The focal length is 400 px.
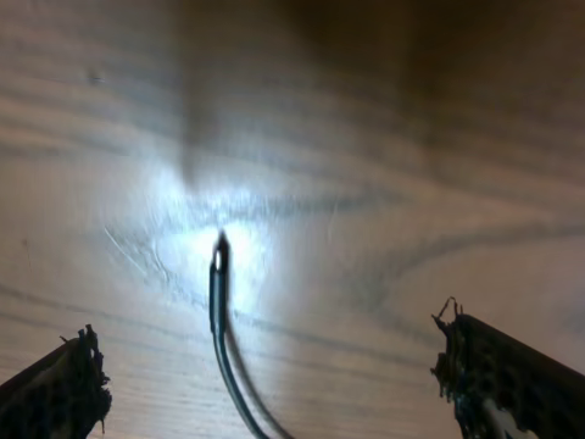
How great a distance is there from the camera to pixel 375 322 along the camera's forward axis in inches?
6.89

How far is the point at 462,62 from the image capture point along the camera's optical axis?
5.11 inches

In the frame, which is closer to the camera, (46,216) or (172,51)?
(172,51)

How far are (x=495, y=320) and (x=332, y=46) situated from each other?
0.439 ft

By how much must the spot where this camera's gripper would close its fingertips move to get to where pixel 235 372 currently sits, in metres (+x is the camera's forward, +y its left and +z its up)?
(0.089, 0.018, -0.037)

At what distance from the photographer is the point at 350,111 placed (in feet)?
0.439

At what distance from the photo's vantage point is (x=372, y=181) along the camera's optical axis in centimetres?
14.6

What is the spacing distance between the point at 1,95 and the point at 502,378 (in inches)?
6.23

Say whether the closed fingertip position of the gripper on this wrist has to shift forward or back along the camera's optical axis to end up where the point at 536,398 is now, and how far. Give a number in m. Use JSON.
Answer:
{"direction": "back", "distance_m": 0.030}

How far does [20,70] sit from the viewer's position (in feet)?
0.392

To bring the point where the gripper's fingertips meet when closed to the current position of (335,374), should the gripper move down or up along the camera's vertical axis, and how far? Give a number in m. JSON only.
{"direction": "down", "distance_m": 0.038}

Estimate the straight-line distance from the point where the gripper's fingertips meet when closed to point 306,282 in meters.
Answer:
0.071

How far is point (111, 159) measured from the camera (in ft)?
0.442

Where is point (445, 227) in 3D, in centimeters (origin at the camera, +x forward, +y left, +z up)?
(15.6, -5.8, -0.3)

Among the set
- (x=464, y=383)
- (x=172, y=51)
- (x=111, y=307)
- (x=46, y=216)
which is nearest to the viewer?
(x=464, y=383)

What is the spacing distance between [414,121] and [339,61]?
0.033 metres

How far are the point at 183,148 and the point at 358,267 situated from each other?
8.2cm

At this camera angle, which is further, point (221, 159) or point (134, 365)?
point (134, 365)

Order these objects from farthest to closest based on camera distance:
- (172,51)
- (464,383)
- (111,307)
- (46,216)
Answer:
(111,307) > (46,216) > (172,51) > (464,383)

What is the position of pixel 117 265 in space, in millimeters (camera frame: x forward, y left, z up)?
(154, 71, -18)

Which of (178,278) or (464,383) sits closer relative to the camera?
(464,383)

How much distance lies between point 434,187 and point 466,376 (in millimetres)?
79

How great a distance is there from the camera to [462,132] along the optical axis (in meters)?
0.140

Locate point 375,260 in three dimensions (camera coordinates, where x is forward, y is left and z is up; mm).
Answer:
(161, -33, -16)

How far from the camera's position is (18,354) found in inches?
6.76

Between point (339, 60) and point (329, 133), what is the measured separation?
0.077ft

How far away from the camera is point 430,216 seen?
0.154 meters
